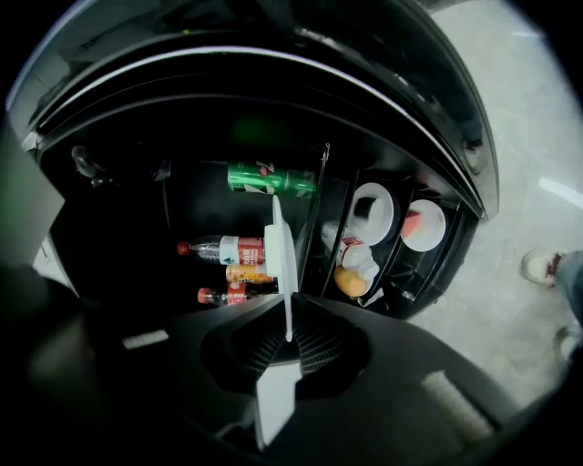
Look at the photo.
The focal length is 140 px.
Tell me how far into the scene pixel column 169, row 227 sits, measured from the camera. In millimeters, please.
324
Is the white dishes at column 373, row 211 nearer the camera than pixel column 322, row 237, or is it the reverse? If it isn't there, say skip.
white dishes at column 373, row 211
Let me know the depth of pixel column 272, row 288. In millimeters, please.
264
